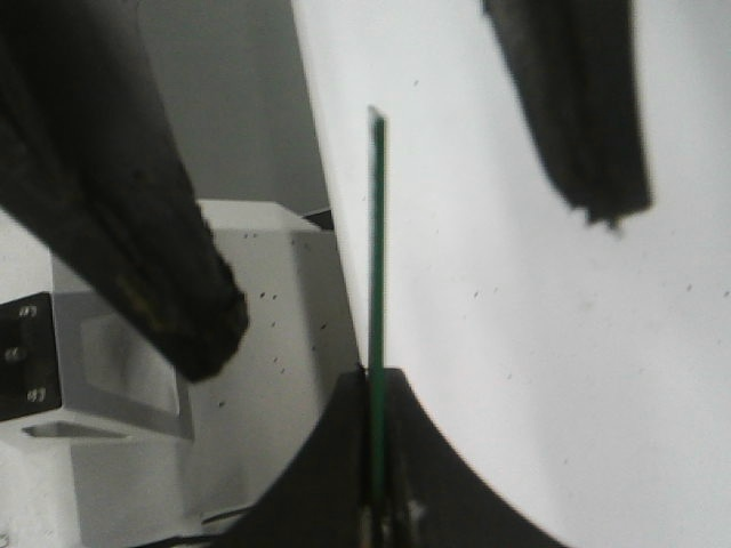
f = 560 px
Q: Which has the lower depth value, pixel (x=657, y=81) or pixel (x=67, y=239)? Reply in plain English.
A: Pixel (x=67, y=239), by the look of it.
Q: Distance from camera to pixel (x=407, y=113) minus distance to pixel (x=607, y=395): what is it? Reply in plain English.
A: Something like 0.05 meters.
Q: Pixel (x=82, y=403) — depth? Reply in plain English.
A: Depth: 0.35 meters.
